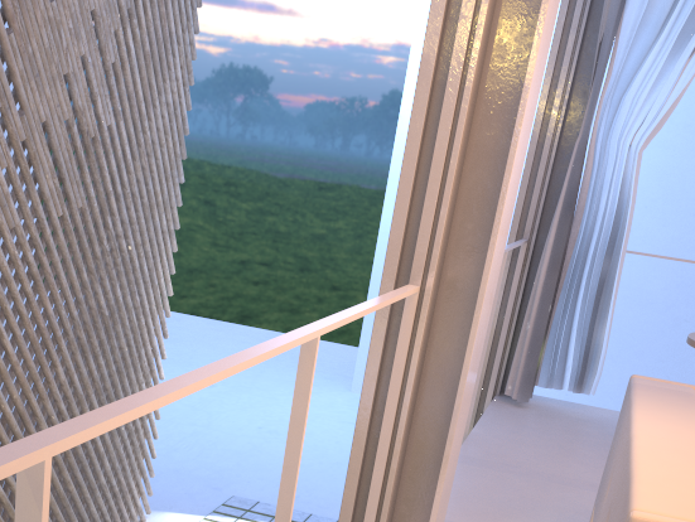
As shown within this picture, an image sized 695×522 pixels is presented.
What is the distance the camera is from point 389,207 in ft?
32.5

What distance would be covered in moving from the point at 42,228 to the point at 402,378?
8.40ft

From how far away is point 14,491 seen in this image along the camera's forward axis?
3.83 metres

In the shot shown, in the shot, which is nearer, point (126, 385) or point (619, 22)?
point (619, 22)

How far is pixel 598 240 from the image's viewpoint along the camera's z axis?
3431mm

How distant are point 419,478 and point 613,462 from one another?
0.32m

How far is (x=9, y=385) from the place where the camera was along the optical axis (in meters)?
3.70

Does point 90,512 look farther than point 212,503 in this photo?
No

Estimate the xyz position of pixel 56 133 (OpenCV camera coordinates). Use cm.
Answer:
(-104, -44, 396)

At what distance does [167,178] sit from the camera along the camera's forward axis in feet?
17.7

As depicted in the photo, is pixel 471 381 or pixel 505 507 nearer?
pixel 471 381

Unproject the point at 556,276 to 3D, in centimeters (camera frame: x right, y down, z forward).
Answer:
(62, 6, 332)

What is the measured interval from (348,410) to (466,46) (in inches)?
309

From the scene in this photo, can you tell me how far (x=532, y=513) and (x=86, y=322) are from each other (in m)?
2.68

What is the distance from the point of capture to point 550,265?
3.33 m

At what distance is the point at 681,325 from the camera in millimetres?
9366

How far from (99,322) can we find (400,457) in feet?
10.2

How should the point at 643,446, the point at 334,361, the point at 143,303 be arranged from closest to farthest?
the point at 643,446 → the point at 143,303 → the point at 334,361

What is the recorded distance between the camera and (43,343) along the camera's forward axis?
4151 millimetres

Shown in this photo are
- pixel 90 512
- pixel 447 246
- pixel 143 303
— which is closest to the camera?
pixel 447 246

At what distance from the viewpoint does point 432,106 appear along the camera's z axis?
1663mm

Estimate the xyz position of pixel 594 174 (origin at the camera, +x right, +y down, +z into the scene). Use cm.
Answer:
(73, -23, 344)

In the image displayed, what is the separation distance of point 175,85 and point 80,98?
3.95ft
